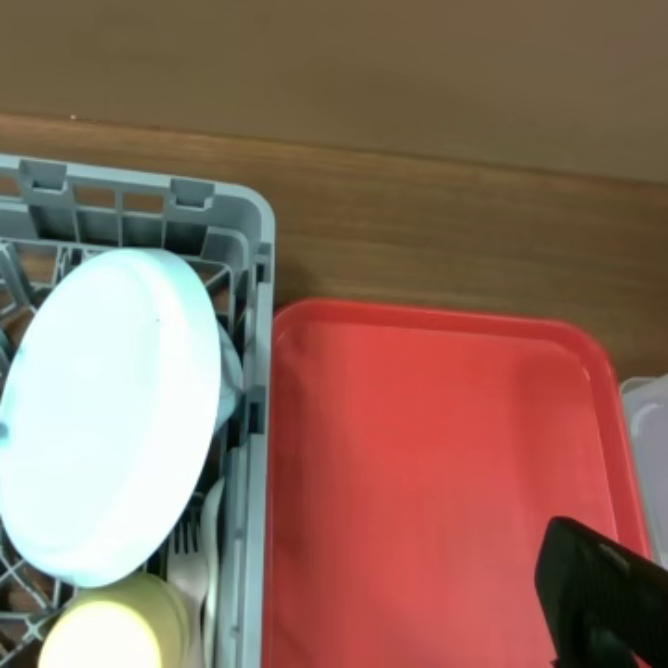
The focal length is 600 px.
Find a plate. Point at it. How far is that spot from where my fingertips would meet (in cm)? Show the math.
Where the fingertips would meet: pixel (243, 548), depth ≈ 9.5 cm
Plate: pixel (110, 418), depth ≈ 29.7 cm
Ahead = object depth - fingertip depth = 29.7 - 9.5 = 20.2 cm
Right of the fingertips ≈ -6.8 cm
Down from the fingertips ≈ 0.7 cm
Straight-line distance = √(ahead² + right² + down²) = √(20.2² + (-6.8)² + 0.7²) = 21.3 cm
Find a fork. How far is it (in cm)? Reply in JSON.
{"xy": [193, 559], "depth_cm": 37.2}
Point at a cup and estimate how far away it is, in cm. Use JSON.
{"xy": [117, 628], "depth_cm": 28.1}
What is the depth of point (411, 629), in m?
0.410
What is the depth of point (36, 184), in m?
0.408
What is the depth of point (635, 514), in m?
0.452
